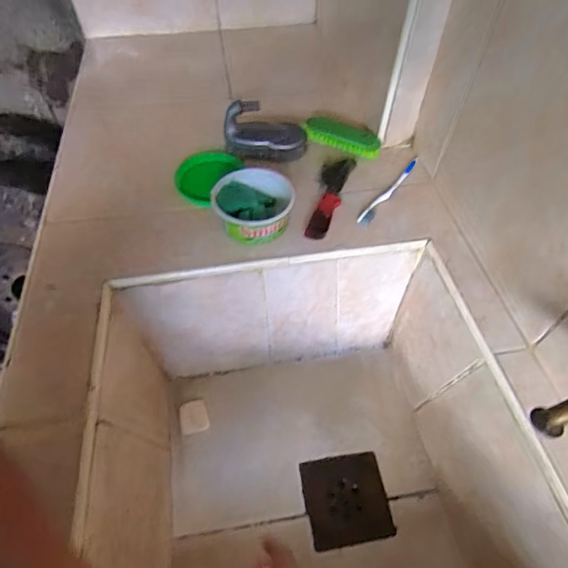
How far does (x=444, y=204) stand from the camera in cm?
62.3

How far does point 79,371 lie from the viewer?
1.514 feet

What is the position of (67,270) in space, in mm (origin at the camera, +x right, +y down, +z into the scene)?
(-291, -17, 546)

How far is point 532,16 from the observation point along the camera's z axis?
41.2cm

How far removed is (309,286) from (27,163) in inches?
35.53

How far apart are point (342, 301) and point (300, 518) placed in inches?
11.81

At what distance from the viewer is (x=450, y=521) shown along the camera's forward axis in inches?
20.75

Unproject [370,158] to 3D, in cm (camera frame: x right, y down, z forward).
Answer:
(14.7, -21.3, 69.4)

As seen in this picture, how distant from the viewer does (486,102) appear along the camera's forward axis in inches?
20.57

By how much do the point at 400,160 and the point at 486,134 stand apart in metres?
0.18

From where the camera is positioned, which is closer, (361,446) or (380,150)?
(361,446)

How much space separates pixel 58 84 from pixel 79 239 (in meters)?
0.75

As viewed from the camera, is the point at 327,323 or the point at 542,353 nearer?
the point at 542,353

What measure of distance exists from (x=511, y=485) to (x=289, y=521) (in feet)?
0.88

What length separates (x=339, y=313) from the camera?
632 millimetres

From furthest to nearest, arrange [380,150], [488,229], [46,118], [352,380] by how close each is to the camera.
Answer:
[46,118] → [380,150] → [352,380] → [488,229]

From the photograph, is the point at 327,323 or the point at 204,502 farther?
the point at 327,323

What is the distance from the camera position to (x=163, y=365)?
0.61 m

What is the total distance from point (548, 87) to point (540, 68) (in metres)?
0.02

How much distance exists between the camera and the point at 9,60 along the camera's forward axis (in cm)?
104.0

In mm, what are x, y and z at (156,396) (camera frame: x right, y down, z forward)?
(-182, 160, 580)

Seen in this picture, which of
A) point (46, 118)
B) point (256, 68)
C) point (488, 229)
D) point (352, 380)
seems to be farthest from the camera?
point (46, 118)

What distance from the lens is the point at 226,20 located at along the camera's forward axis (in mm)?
1032
